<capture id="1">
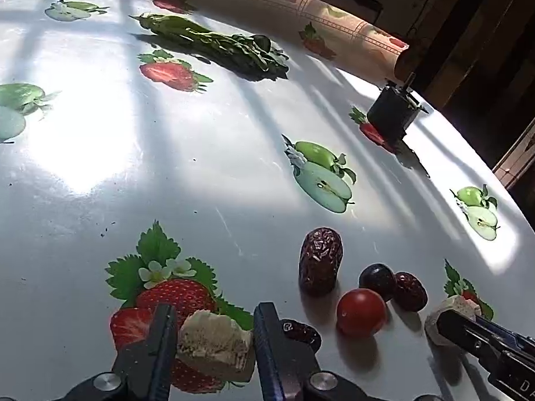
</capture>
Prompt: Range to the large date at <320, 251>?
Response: I'd estimate 19.9 cm.

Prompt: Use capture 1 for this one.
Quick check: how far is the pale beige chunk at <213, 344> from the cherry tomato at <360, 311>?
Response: Around 10.9 cm, point to point.

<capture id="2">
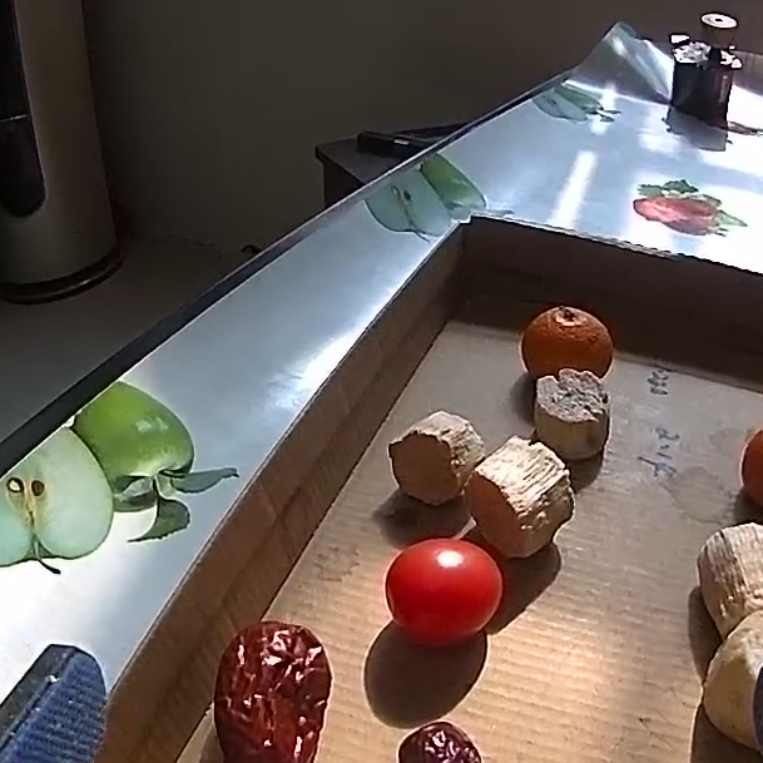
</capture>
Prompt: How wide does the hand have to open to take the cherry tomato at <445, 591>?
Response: Approximately 3.2 cm.

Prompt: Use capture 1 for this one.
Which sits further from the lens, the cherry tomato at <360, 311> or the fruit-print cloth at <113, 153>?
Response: The fruit-print cloth.

